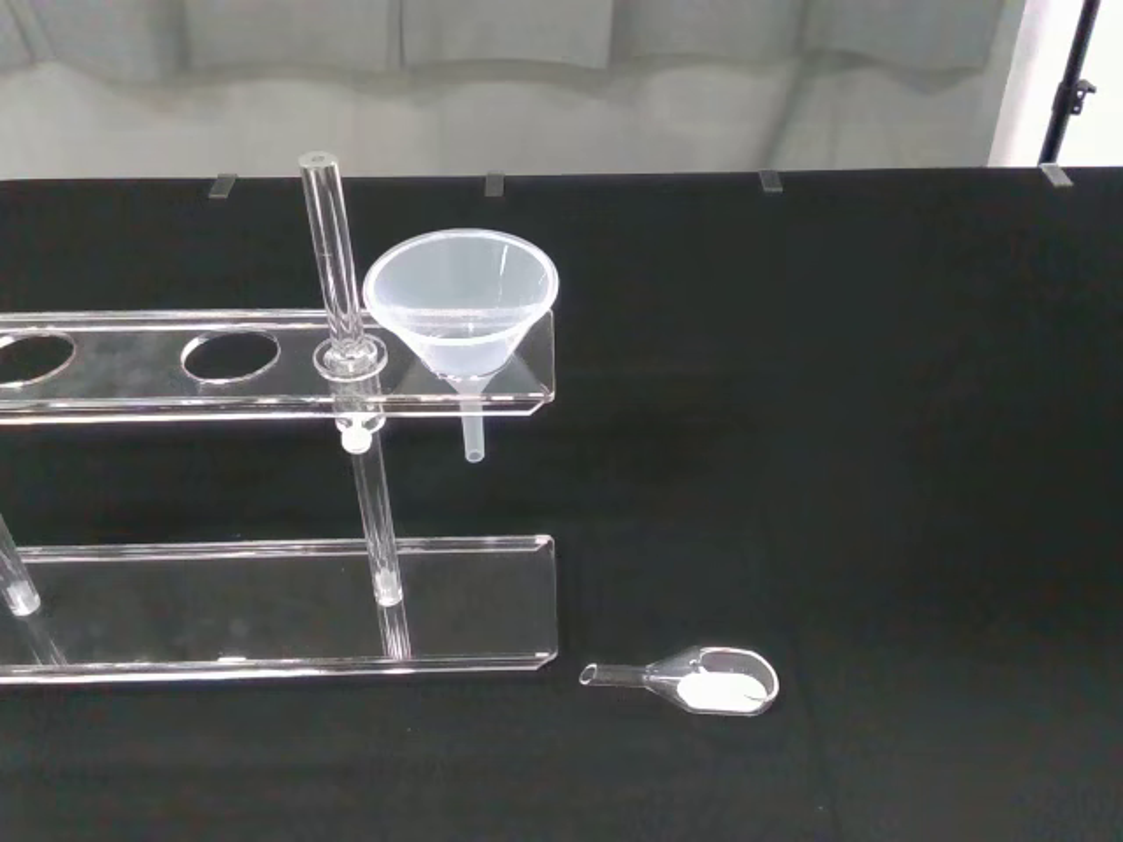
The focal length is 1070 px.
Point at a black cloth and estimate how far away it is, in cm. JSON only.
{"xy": [825, 448], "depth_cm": 74.9}
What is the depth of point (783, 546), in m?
0.677
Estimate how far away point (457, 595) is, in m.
0.644
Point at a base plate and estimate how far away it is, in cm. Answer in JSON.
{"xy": [248, 609], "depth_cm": 63.5}
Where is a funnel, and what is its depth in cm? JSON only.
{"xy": [458, 293], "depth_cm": 52.8}
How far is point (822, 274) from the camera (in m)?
0.922
